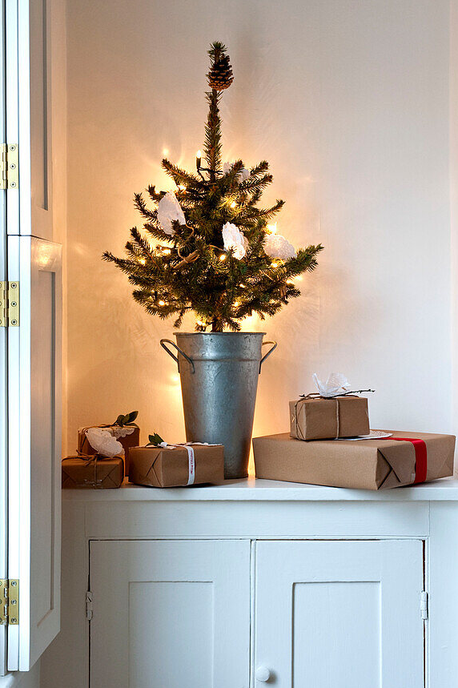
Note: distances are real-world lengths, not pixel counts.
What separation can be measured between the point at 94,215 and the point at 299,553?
3.48ft

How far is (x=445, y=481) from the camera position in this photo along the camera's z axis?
75.7 inches

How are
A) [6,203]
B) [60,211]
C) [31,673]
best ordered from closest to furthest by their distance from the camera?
[6,203] < [31,673] < [60,211]

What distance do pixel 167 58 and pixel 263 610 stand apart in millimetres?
1495

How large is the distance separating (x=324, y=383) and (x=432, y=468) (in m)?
0.33

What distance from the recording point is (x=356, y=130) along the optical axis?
2123 mm

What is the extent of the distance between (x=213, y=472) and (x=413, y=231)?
2.94 feet

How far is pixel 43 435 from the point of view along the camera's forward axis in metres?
1.55

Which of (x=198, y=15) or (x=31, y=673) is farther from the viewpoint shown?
(x=198, y=15)

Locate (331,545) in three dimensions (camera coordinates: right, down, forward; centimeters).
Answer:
(24, 48, 184)

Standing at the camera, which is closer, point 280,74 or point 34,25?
point 34,25

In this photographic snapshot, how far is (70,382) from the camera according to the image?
2.13m

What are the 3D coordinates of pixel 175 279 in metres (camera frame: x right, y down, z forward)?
(-0.13, -0.16, 1.87)

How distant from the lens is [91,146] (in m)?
2.11

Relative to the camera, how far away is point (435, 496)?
1.83 metres

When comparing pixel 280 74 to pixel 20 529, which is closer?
pixel 20 529

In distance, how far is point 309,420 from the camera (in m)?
1.82

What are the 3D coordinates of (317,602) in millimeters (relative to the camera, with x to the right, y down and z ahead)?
(212, 618, 1844)

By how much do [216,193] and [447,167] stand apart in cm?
69

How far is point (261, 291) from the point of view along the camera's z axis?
1.89 m

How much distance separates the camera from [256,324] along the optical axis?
2148 millimetres

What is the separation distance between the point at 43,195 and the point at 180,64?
781 mm

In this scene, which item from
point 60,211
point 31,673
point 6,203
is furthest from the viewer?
point 60,211
